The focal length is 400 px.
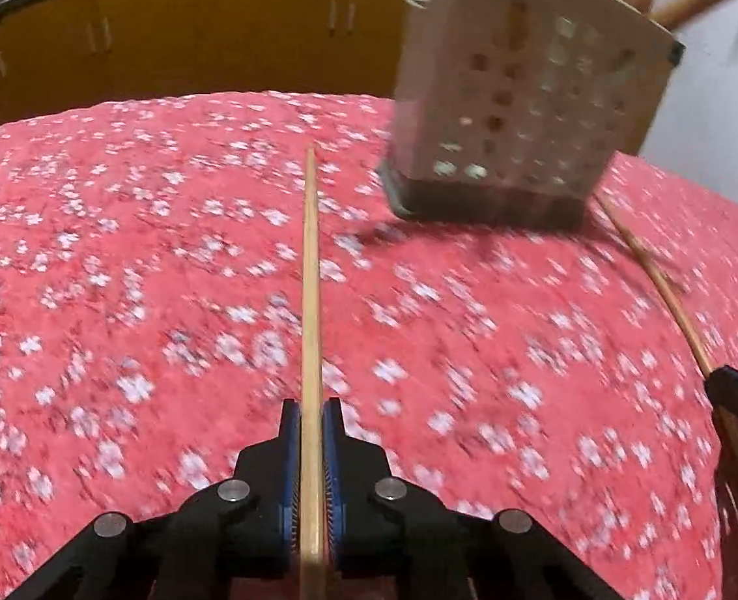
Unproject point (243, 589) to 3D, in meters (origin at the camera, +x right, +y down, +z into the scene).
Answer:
(-0.033, 0.083, 0.089)

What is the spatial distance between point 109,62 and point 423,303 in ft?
4.42

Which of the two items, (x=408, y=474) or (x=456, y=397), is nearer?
(x=408, y=474)

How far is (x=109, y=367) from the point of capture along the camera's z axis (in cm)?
12.4

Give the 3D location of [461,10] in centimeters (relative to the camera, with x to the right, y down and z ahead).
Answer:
(4.0, -11.1, 12.4)

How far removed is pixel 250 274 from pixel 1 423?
0.402ft

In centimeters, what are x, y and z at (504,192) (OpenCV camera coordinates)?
(7.4, -5.8, 20.4)

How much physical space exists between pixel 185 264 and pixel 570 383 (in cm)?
17.5

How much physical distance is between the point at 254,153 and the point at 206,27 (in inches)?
43.37

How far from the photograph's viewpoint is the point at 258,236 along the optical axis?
0.18 meters

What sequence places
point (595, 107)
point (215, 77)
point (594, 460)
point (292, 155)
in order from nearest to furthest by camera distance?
1. point (594, 460)
2. point (595, 107)
3. point (292, 155)
4. point (215, 77)

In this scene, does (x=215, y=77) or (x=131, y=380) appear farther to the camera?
(x=215, y=77)

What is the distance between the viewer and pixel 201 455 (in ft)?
0.37

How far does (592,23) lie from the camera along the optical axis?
0.409 feet

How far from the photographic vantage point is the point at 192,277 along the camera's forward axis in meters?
0.16

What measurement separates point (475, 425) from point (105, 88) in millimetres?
1430

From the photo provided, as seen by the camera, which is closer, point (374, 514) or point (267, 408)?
point (374, 514)

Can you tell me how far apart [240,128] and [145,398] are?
0.643 feet

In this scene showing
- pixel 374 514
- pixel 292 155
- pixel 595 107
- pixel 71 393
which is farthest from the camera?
pixel 292 155

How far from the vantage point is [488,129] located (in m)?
0.17

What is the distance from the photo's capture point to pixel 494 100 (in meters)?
0.16

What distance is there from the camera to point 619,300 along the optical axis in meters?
0.20

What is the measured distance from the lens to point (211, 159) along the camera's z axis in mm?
217
